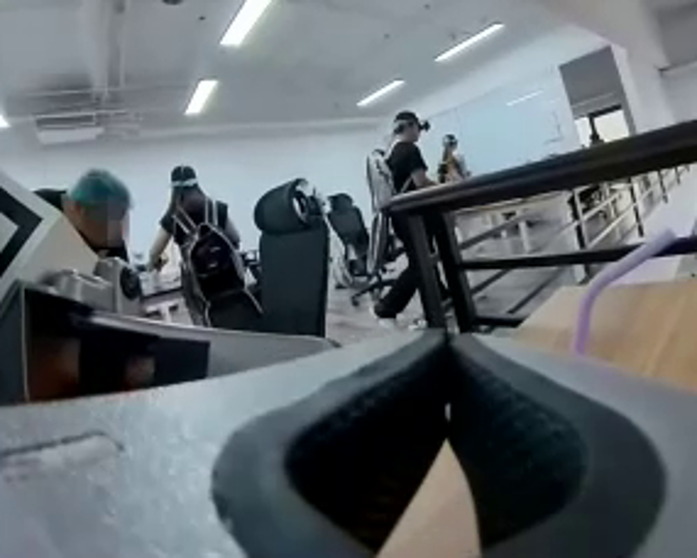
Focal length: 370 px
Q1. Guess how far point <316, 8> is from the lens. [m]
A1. Approx. 3.84 metres

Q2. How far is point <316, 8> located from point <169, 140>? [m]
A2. Approx. 3.27 metres

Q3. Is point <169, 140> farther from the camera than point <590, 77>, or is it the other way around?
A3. Point <169, 140>

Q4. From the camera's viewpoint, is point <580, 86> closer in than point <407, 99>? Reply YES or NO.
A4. YES

